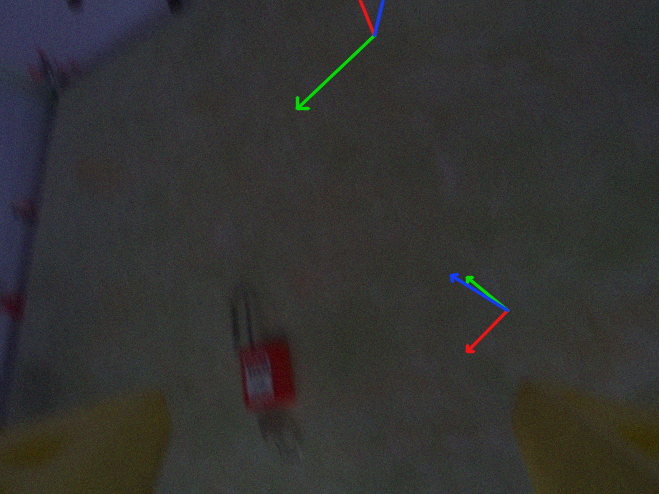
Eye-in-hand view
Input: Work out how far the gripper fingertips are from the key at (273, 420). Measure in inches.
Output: about 9.7 inches
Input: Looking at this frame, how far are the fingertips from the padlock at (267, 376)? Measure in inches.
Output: about 9.2 inches
